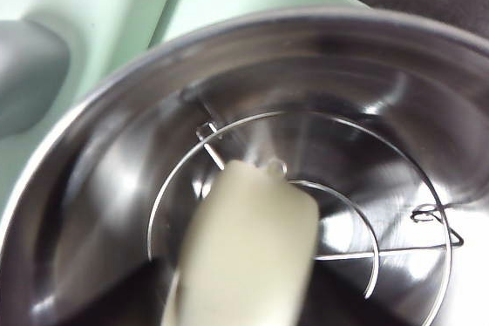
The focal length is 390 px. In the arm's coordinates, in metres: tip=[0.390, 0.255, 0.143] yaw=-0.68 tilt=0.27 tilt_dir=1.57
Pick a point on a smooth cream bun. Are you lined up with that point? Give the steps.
Smooth cream bun: pixel (242, 255)
Spot straight below the gripper: (235, 270)
Gap right in the image: about 0.005 m
Gap up in the image: about 0.013 m
Image right, in the arm's axes = (cos(yaw), sin(yaw)) = (cos(-0.68), sin(-0.68)) = (0.778, -0.629)
Image up, in the arm's axes = (-sin(yaw), cos(yaw)) = (0.629, 0.778)
Move = gap right * image right + gap up * image up = 0.005 * (0.778, -0.629) + 0.013 * (0.629, 0.778) = (0.012, 0.007) m
Goal = tip + move = (0.390, 0.255) + (0.012, 0.007) = (0.402, 0.262) m
Distance to move = sqrt(0.012^2 + 0.007^2) = 0.014 m
Lined up (within 0.02 m)? 0.014 < 0.02, so yes
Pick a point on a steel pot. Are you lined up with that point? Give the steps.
Steel pot: pixel (77, 159)
Spot straight below the gripper: (235, 270)
Gap right in the image: about -0.039 m
Gap up in the image: about 0.035 m
Image right, in the arm's axes = (cos(yaw), sin(yaw)) = (cos(-0.68), sin(-0.68)) = (0.778, -0.629)
Image up, in the arm's axes = (-sin(yaw), cos(yaw)) = (0.629, 0.778)
Move = gap right * image right + gap up * image up = -0.039 * (0.778, -0.629) + 0.035 * (0.629, 0.778) = (-0.008, 0.052) m
Goal = tip + move = (0.390, 0.255) + (-0.008, 0.052) = (0.382, 0.307) m
Distance to move = sqrt((-0.008)^2 + 0.052^2) = 0.053 m
Lined up (within 0.02 m)? 0.053 >= 0.02, so no
